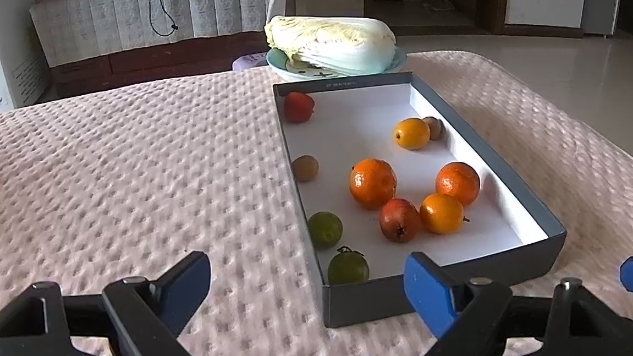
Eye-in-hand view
Does the width of the red fruit at (398, 217) exceed 6 centimeters? Yes or no?
no

Does the cabbage at (347, 45) or the red fruit at (398, 217) sit farther from the camera?
cabbage

distance from camera to the pink quilted cover at (84, 192) in cm?
37.3

